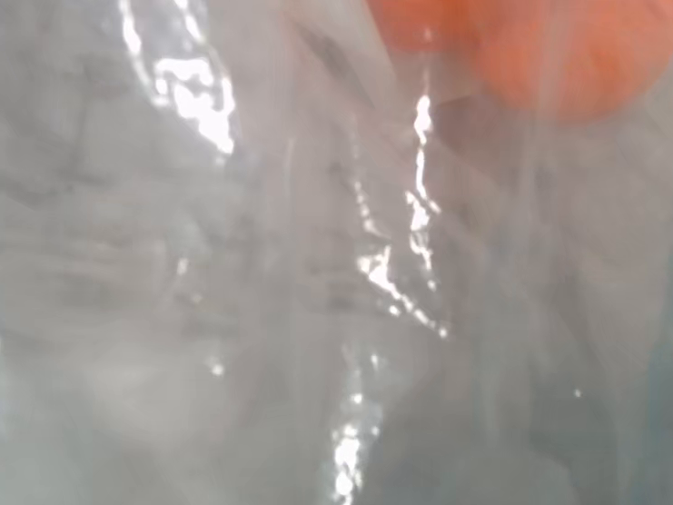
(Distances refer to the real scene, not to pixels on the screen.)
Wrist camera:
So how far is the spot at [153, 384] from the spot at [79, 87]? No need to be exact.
Roughly 0.08 m in a straight line.
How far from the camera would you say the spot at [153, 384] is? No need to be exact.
Its depth is about 0.18 m.
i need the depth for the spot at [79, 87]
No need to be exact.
About 0.19 m.
